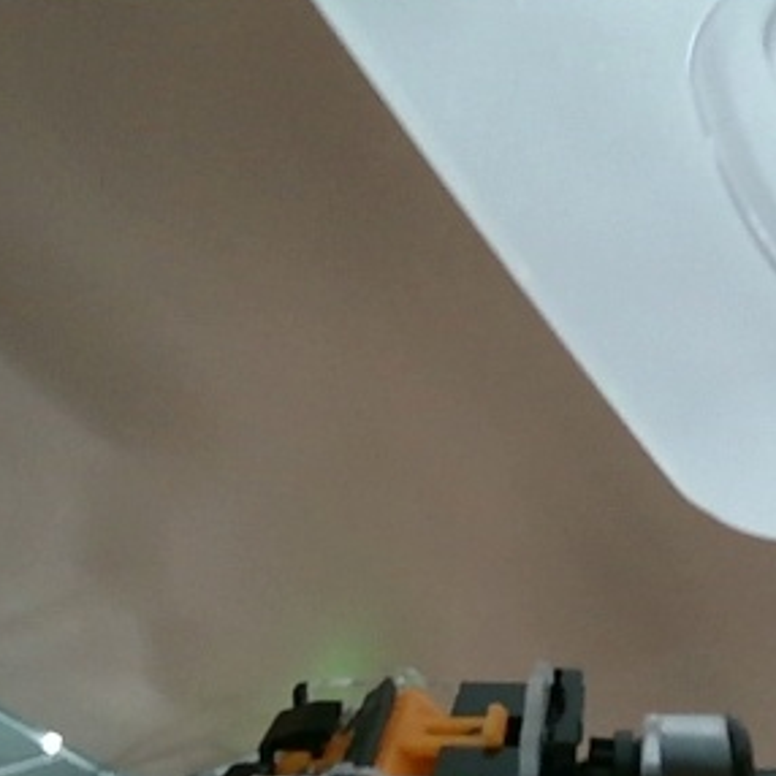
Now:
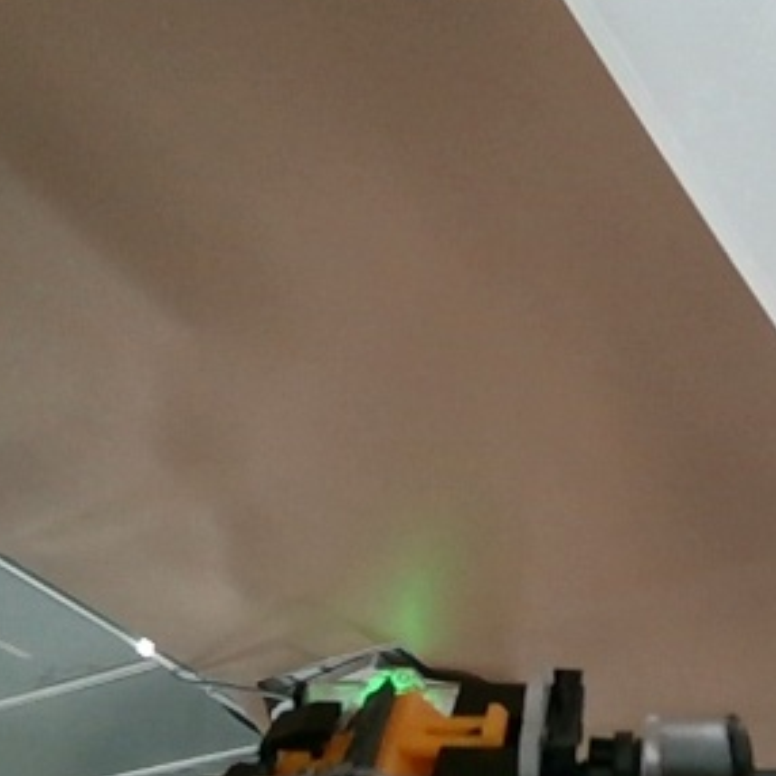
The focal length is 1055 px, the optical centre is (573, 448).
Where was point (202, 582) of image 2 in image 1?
[122, 684]
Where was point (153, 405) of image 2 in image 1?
[76, 518]
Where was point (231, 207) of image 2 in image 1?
[156, 337]
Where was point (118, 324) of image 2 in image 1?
[42, 443]
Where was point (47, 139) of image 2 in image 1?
out of view
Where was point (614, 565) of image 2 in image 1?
[529, 660]
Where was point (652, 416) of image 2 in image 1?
[560, 523]
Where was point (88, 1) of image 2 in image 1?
[21, 155]
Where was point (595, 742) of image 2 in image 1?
on the gripper
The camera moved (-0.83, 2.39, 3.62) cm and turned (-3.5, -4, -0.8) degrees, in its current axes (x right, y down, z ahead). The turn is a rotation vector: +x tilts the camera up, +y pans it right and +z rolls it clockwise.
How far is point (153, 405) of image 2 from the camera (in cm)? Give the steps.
Match in image 1: (76, 518)
Lens distortion: small
With the camera's turn undone = (76, 518) rotated by (3.5, 4, 0.8) degrees = (164, 446)
Parallax in y = 446 - 405 = 41 px
Pixels from centre = 446 - 448 = -2 px
Depth = (focal length * move down - pixels from centre * move ahead) / parallax = (1055 * 2.39 - (-2) * 3.62) / 41 = (2521.45 - (-7.24)) / 41 = 2528.69 / 41 = 61.7 cm
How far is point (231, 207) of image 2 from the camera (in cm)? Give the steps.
Match in image 1: (156, 337)
Lens distortion: small
With the camera's turn undone = (156, 337) rotated by (3.5, 4, 0.8) degrees = (238, 270)
Parallax in y = 270 - 207 = 63 px
Pixels from centre = 270 - 448 = -178 px
Depth = (focal length * move down - pixels from centre * move ahead) / parallax = (1055 * 2.39 - (-178) * 3.62) / 63 = (2521.45 - (-644.36)) / 63 = 3165.81 / 63 = 50.3 cm
